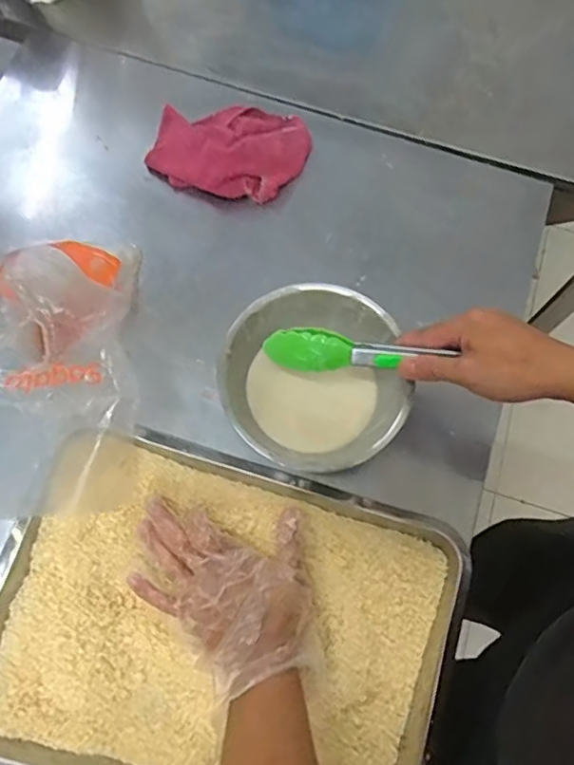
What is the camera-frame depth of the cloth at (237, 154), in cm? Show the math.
Opposite edges: (156, 135), (305, 165)
Physical span across the line of sight ≈ 17.0 cm
Apparent span = √((305 − 156)² + (165 − 135)²) = 152 px
Focal length ≈ 580 px
Distance from the camera = focal length × physical span / apparent span = 580 × 17.0 / 152 = 64.9 cm
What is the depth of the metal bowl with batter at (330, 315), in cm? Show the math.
Opposite edges: (217, 382), (413, 384)
Physical span across the line of sight ≈ 18.7 cm
Apparent span = √((413 − 217)² + (384 − 382)²) = 196 px
Distance from the camera = focal length × physical span / apparent span = 580 × 18.7 / 196 = 55.3 cm
